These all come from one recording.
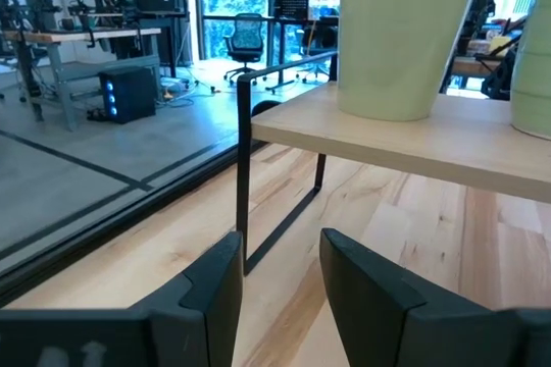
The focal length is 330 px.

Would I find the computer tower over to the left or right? left
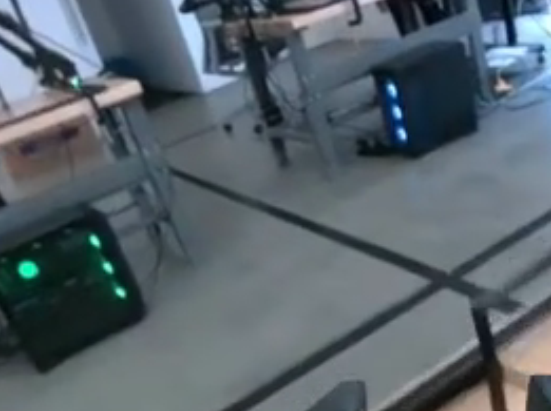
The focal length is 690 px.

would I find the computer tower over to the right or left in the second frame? right
